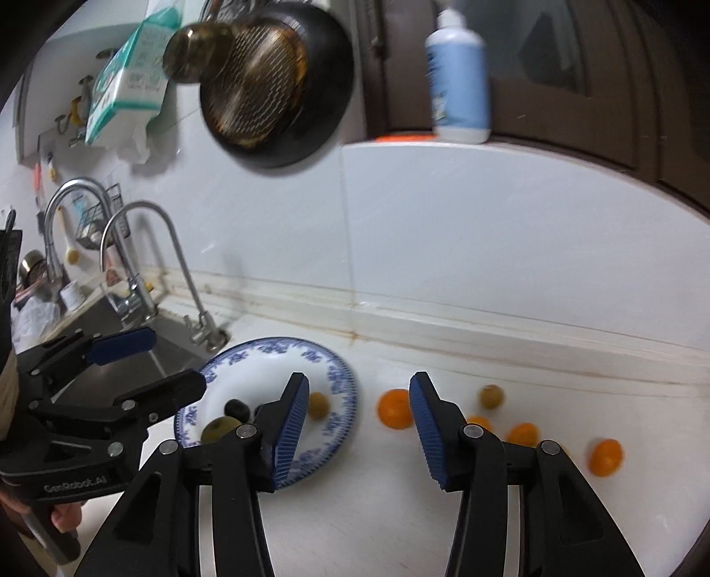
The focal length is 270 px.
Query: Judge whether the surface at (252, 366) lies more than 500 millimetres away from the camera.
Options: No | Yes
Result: No
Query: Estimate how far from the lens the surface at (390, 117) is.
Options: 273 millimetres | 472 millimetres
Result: 273 millimetres
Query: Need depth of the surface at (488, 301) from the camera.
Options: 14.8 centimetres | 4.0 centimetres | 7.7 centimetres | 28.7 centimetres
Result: 28.7 centimetres
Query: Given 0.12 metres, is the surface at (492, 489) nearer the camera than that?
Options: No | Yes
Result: Yes
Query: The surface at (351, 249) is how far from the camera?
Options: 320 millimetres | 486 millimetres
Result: 320 millimetres
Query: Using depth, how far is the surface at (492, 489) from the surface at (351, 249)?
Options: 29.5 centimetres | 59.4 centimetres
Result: 29.5 centimetres
